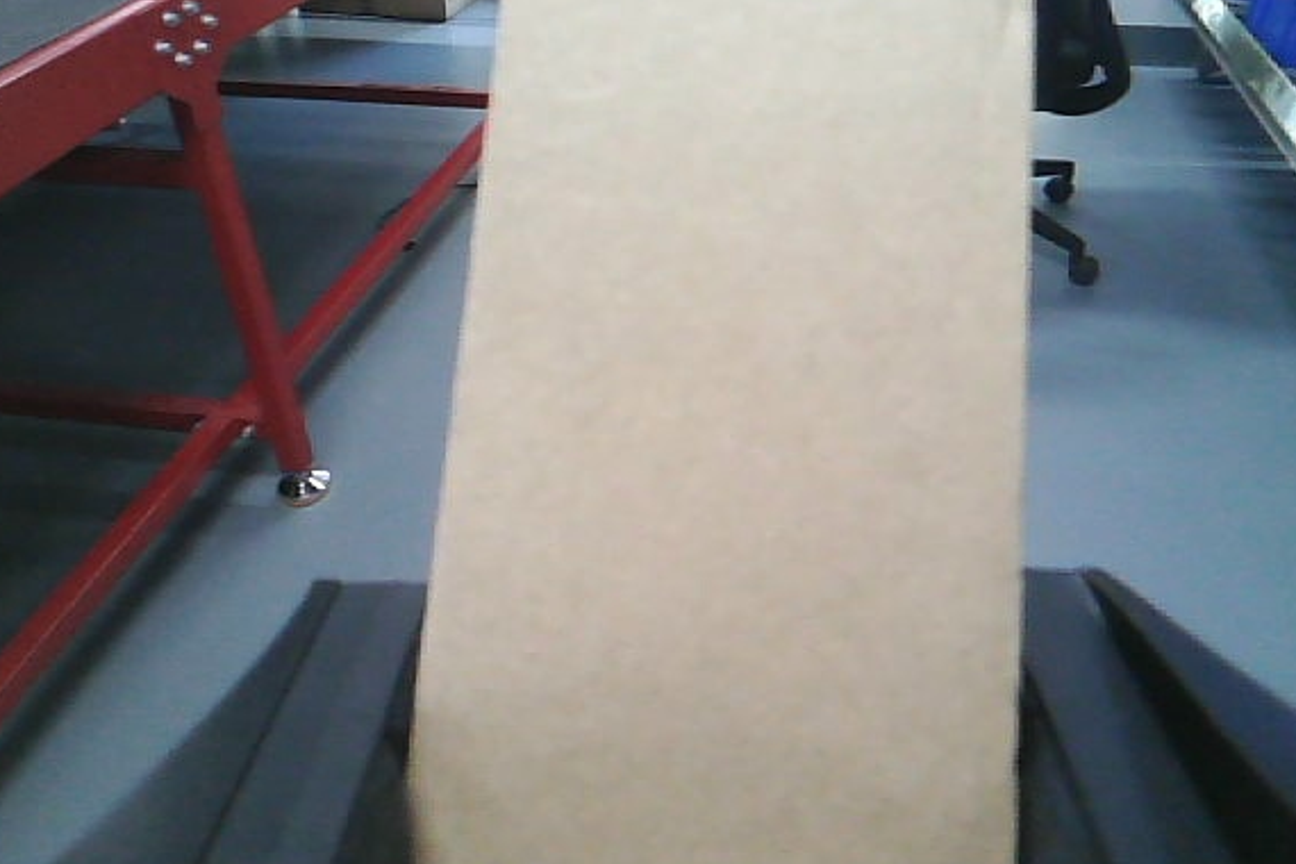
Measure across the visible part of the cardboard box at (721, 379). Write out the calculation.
Physical size ≈ 4.4 cm
Edges: (457, 373), (1023, 386)
Size in the image = √((1023 - 457)² + (386 - 373)²) = 566 px
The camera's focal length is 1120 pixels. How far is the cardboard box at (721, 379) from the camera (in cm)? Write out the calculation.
Depth = focal length · physical size / size in the image = 1120 · 4.4 / 566 = 8.7 cm
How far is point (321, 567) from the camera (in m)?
1.607
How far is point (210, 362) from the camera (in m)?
2.051
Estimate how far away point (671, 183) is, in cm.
8.9
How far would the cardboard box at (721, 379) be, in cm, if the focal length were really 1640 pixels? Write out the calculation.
Depth = focal length · physical size / size in the image = 1640 · 4.4 / 566 = 12.7 cm
